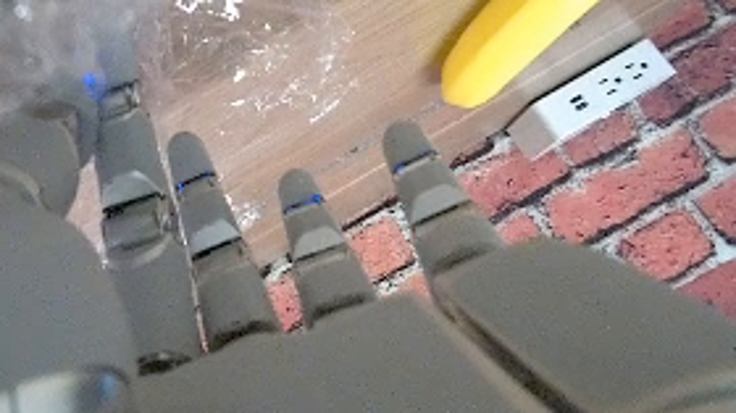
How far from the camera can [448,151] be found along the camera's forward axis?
2.323 ft

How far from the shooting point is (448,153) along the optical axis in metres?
0.72

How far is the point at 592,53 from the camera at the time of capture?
2.211 feet

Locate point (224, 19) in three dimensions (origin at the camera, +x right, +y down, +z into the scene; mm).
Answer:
(-41, -51, 167)

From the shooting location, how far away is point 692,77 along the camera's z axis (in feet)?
2.78

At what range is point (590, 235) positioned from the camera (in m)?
0.78

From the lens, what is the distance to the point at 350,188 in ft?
1.88

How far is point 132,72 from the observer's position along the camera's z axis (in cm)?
13.9

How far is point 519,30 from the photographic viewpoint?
1.090 ft

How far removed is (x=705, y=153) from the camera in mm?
825
